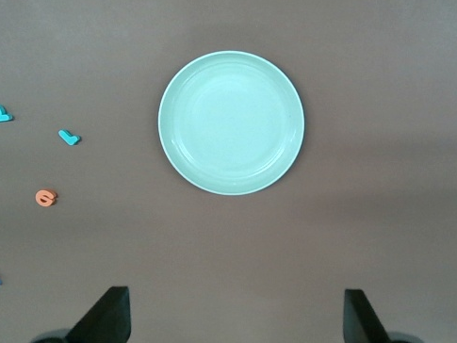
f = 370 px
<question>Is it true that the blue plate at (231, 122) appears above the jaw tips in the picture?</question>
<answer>Yes.</answer>
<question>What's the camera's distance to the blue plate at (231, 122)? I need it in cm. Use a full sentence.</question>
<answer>The distance between the camera and the blue plate at (231, 122) comes out to 51.5 cm.</answer>
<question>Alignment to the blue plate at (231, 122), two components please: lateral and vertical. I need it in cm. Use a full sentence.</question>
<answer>For a straight-on approach to the blue plate at (231, 122), shift the end effector 3.2 cm left and 7.7 cm up.</answer>
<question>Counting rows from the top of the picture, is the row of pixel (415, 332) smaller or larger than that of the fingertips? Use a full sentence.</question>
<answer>The row number is larger for pixel (415, 332).</answer>
